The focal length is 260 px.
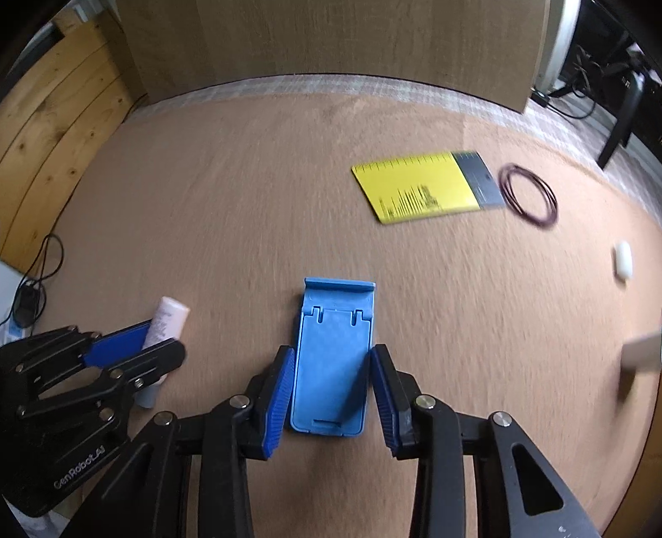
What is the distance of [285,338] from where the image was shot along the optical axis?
0.465ft

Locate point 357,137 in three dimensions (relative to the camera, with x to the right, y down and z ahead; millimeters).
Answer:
(21, -108, 192)

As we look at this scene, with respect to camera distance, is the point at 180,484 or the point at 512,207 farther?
the point at 512,207

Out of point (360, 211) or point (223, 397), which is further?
point (360, 211)

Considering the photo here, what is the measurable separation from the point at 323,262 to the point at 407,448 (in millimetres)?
113

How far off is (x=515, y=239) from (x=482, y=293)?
0.050 meters

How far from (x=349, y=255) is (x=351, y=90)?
19.1 centimetres

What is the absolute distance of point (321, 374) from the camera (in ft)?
0.392

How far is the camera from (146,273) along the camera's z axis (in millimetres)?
176

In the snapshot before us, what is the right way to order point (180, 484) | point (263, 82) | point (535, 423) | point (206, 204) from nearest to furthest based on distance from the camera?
1. point (180, 484)
2. point (535, 423)
3. point (206, 204)
4. point (263, 82)

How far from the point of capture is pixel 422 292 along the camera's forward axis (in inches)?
5.52

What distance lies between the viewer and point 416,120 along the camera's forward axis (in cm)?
19.4

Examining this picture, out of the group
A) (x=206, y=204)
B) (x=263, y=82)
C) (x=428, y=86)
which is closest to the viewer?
(x=206, y=204)

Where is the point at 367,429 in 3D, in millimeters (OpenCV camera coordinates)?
(19, 84, 117)

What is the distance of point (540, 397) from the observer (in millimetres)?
104

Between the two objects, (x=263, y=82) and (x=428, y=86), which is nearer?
(x=428, y=86)

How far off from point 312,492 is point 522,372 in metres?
0.140

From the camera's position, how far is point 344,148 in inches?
7.42

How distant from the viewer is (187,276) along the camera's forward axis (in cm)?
16.7

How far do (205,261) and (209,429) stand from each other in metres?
0.132

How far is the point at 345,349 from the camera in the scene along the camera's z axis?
12.3 centimetres

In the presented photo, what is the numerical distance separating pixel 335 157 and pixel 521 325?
17.3cm

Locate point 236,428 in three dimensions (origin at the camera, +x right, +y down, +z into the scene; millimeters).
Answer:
(-29, 48, 65)
